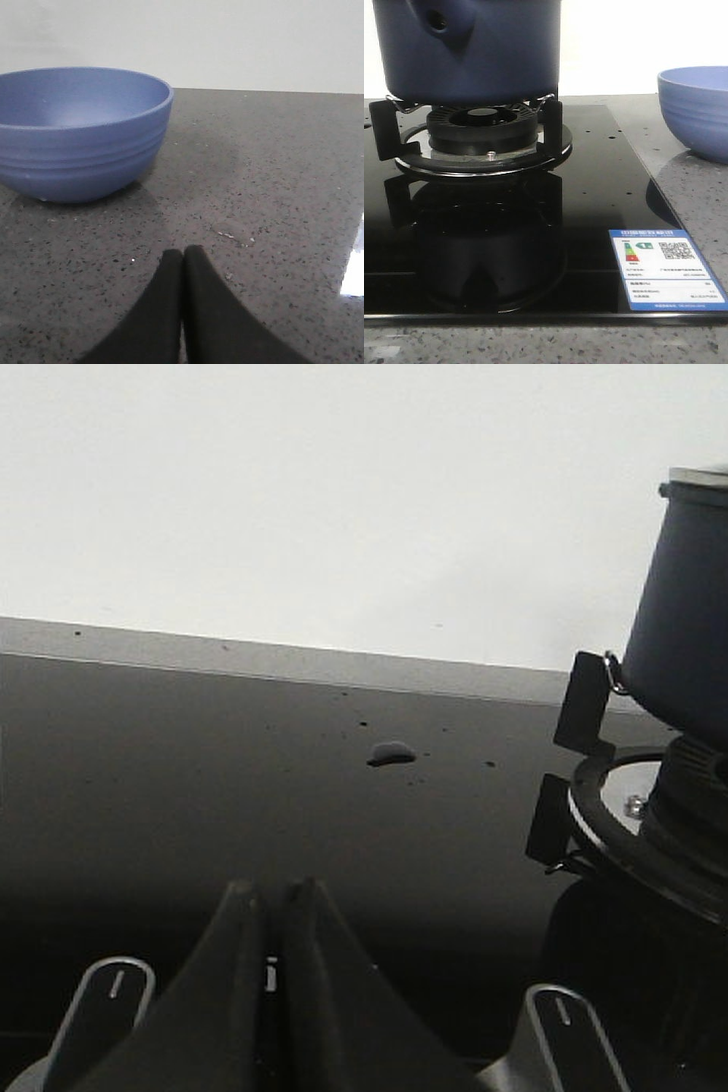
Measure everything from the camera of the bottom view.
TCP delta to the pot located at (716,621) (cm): 15.6 to the right, 0.5 up, 17.2 forward
